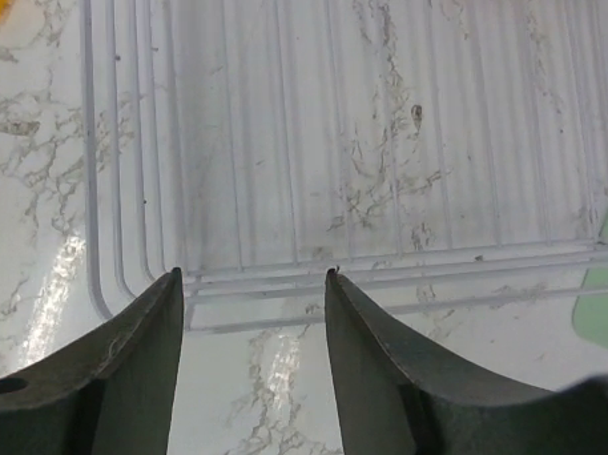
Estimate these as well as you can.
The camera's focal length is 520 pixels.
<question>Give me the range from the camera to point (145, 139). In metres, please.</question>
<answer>0.300 m</answer>
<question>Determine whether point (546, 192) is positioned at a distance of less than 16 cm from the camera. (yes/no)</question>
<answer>no</answer>
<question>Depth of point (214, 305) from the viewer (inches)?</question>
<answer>11.8 in</answer>
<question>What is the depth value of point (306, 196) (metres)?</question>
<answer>0.313 m</answer>
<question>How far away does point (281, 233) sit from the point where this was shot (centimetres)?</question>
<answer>30.9 cm</answer>
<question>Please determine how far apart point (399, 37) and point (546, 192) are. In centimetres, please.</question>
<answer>13.3 cm</answer>
